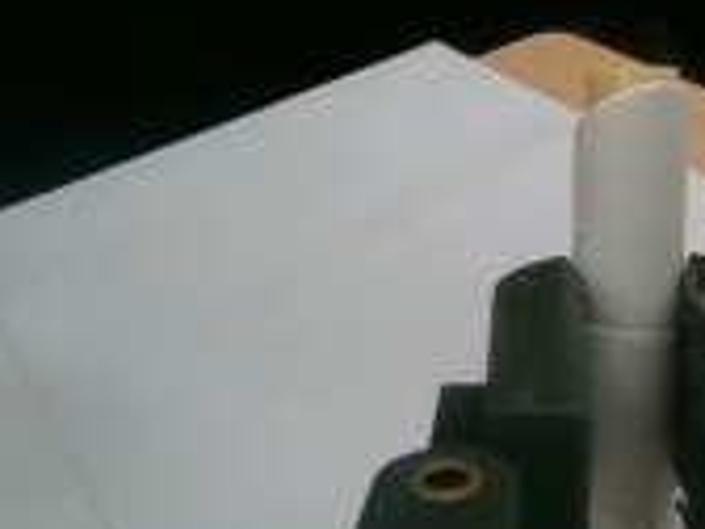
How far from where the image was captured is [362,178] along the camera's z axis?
475 mm

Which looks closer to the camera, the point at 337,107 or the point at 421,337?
the point at 421,337

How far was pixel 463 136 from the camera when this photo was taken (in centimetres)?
49.4

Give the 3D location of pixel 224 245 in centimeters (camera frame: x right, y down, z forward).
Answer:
(-5.7, -0.9, 45.0)

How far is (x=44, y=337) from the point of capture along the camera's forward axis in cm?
41.8

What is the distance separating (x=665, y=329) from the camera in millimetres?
89

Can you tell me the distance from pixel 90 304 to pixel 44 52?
23.66 inches

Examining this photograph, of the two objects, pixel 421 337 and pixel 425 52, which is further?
pixel 425 52

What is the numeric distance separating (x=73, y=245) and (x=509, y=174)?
8.40 inches

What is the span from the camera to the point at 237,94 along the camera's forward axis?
1113 millimetres

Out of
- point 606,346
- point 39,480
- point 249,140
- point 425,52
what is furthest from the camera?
point 425,52

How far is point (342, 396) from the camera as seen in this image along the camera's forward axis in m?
0.35

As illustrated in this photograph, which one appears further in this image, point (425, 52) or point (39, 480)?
point (425, 52)

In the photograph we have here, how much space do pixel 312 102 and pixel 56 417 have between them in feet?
0.82

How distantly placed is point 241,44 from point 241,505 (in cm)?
84.1

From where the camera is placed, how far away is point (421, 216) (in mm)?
440

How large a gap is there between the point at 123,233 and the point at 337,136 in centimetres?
12.3

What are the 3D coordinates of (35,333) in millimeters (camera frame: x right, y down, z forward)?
(-131, 30, 423)

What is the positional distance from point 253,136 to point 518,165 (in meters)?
0.16

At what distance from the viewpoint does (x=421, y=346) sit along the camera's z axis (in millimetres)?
366

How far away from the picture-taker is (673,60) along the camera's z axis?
4.688 feet

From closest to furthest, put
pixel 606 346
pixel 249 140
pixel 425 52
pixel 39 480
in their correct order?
1. pixel 606 346
2. pixel 39 480
3. pixel 249 140
4. pixel 425 52

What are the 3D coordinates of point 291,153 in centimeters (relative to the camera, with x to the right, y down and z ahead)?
(-3.0, -6.0, 50.9)
